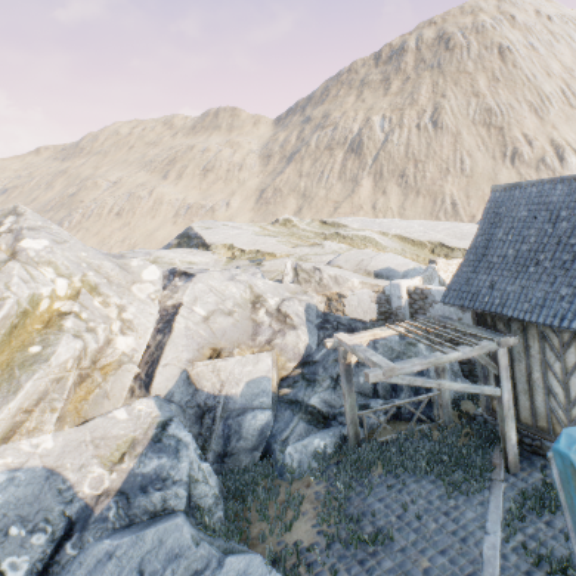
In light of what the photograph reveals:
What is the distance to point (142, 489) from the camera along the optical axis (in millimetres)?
10941

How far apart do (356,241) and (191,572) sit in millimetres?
21587

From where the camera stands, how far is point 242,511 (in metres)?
11.0

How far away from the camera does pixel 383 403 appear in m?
14.2

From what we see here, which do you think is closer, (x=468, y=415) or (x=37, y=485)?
(x=37, y=485)

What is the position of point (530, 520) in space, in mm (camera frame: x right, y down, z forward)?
(4664, 4371, 9102)

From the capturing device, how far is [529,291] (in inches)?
405

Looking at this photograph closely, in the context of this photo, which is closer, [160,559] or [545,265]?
[160,559]

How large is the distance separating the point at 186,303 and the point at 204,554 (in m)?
8.30

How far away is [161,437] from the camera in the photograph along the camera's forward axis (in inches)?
464

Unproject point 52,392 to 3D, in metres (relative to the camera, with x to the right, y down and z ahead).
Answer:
(-5.58, 2.38, 12.98)

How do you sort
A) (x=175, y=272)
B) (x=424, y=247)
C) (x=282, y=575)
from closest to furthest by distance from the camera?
(x=282, y=575) → (x=175, y=272) → (x=424, y=247)

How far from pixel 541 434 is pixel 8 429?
12.1 m

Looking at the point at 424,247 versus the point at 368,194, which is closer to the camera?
the point at 424,247

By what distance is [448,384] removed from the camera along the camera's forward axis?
394 inches

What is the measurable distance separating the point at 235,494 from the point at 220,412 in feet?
9.15

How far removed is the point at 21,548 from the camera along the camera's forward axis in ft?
33.3

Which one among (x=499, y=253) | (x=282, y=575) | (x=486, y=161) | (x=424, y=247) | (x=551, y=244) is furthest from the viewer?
(x=486, y=161)

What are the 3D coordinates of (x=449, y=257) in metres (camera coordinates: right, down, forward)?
(9.89, -1.88, 27.63)

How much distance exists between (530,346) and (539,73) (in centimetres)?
7766

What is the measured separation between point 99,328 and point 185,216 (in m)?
69.4

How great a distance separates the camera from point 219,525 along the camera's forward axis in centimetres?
1086

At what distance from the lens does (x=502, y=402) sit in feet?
33.9
